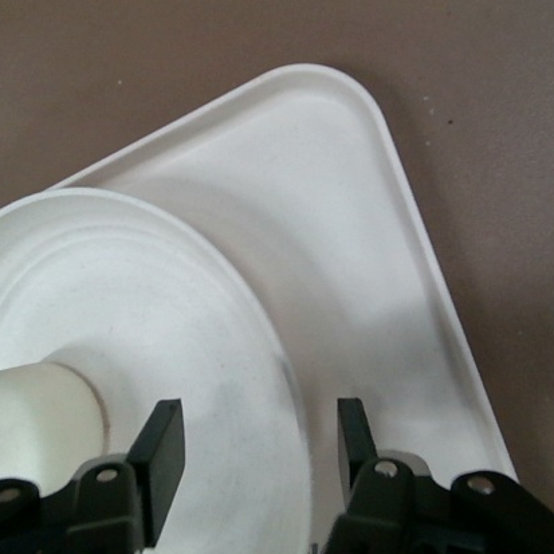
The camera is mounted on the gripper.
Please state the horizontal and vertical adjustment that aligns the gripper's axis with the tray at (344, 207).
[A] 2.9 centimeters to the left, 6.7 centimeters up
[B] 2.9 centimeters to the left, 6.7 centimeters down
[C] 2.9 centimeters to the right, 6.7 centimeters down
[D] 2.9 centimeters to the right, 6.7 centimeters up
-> D
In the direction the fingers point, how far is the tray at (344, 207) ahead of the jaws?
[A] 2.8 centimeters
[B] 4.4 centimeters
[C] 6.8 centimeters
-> A
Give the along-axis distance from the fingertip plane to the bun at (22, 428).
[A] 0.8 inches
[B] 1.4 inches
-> A
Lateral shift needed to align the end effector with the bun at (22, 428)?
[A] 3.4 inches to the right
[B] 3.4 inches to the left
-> B
